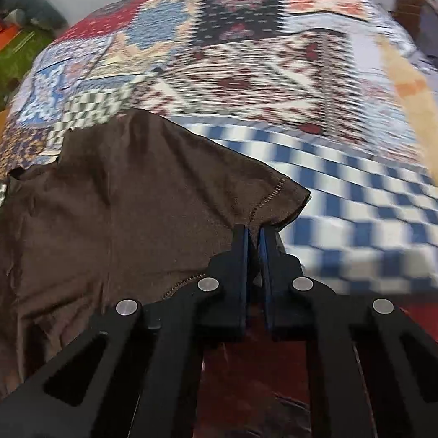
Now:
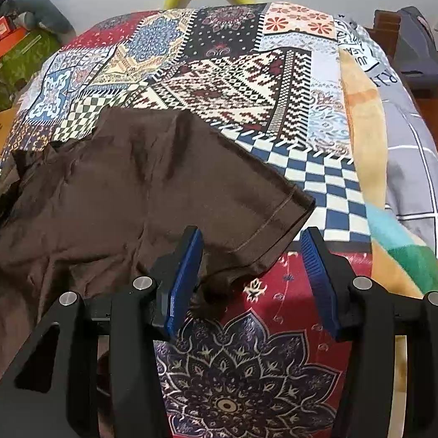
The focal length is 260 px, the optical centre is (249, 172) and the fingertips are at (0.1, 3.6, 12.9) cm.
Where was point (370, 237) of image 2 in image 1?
out of view
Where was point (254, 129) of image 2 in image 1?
[309, 131]
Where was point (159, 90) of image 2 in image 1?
[173, 81]
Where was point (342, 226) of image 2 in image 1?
out of view
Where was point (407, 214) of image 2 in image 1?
out of view
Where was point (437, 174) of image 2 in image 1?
out of view
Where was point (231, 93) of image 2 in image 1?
[263, 82]
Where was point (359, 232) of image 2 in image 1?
out of view
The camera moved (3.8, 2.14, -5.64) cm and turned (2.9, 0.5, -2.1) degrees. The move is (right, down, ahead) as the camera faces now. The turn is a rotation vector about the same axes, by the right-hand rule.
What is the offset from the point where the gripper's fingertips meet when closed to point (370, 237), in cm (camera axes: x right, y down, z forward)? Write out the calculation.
Same point in image 1: out of view, so can't triangulate
Depth by eye ≈ 13.6 cm
Right of the camera ≈ 7.0 cm
Down from the camera ≈ 3.8 cm
From the fingertips = (right, down, depth) - fingertips = (7.0, 3.8, 13.6) - (0.1, 3.6, 12.9) = (6.9, 0.2, 0.7) cm
Between the fingers? no
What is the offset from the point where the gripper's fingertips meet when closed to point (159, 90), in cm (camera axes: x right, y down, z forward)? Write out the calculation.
Same point in image 1: (173, 81)
Lens distortion: too large to triangulate
Depth by eye ≈ 29.6 cm
Right of the camera ≈ -11.1 cm
Down from the camera ≈ -10.1 cm
From the fingertips = (right, down, depth) - fingertips = (-11.1, -10.1, 29.6) - (0.1, 3.6, 12.9) = (-11.2, -13.7, 16.7) cm
Between the fingers? no
